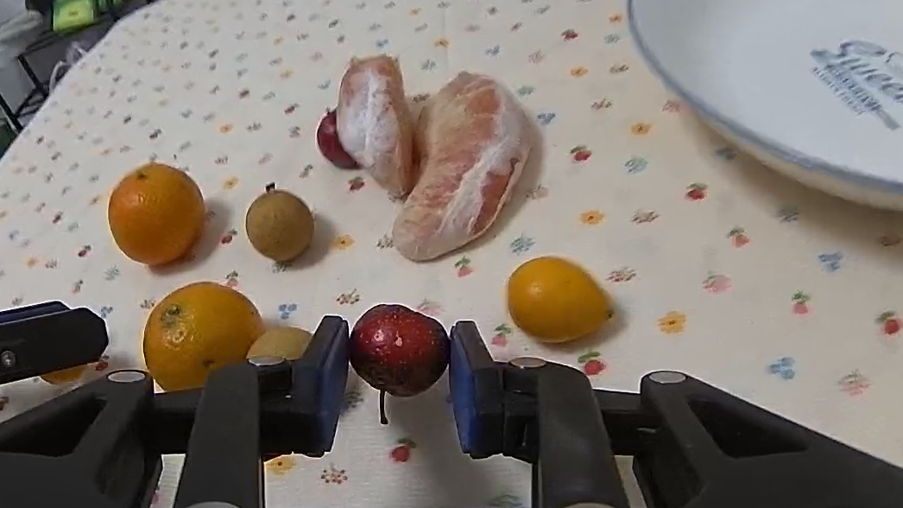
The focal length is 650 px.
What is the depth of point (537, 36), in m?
0.296
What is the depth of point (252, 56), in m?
0.382
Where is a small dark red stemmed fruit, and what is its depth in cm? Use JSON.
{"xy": [398, 361], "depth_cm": 14.0}
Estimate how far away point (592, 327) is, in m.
0.168
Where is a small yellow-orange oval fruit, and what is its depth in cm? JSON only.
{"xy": [558, 301], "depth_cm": 16.6}
